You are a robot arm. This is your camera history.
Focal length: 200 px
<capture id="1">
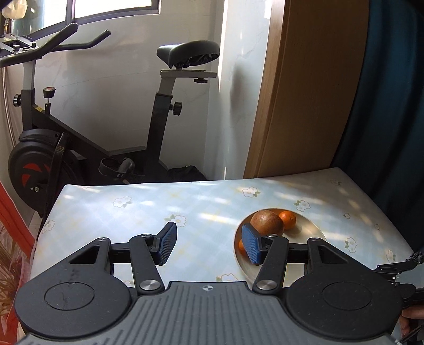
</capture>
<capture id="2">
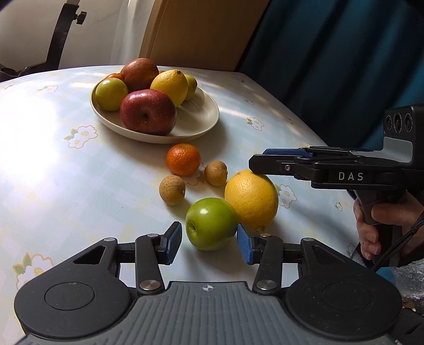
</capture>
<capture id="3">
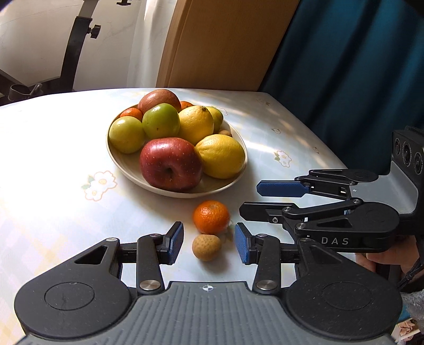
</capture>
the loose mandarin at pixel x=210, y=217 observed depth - 19.1 cm
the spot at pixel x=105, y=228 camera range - 17.6 cm
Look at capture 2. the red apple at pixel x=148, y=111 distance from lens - 19.8 cm
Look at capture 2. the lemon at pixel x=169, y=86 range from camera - 24.6 cm
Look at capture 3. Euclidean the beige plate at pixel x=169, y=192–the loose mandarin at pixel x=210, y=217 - 4.8 cm
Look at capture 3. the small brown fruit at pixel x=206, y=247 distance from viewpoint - 17.3 cm
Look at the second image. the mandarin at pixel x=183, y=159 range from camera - 20.3 cm
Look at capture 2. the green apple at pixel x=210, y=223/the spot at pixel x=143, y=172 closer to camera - The green apple at pixel x=210, y=223
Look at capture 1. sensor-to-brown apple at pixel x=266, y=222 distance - 32.8 cm
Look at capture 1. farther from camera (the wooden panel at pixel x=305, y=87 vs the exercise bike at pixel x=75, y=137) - The exercise bike
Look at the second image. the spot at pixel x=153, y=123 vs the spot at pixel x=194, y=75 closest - The spot at pixel x=153, y=123
